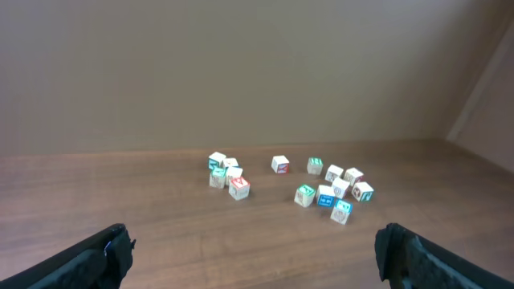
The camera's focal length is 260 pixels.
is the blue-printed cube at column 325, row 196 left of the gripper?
no
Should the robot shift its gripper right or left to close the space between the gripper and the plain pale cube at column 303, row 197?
right
